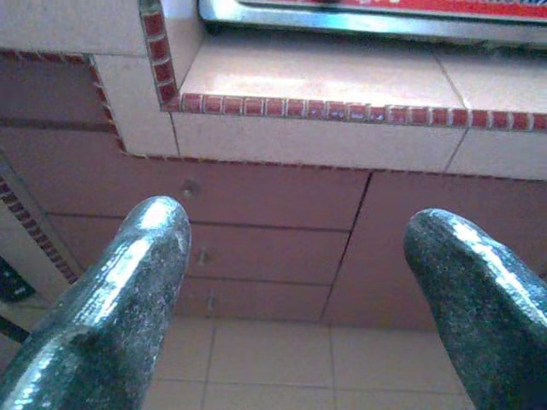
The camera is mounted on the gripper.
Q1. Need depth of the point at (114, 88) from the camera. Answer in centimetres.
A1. 30.8

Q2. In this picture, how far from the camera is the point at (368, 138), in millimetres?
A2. 336

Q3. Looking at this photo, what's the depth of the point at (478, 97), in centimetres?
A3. 34.5

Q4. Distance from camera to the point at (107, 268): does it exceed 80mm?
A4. Nope.

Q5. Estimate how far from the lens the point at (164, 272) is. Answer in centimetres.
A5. 7.8

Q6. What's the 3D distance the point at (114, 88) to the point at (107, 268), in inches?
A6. 11.5

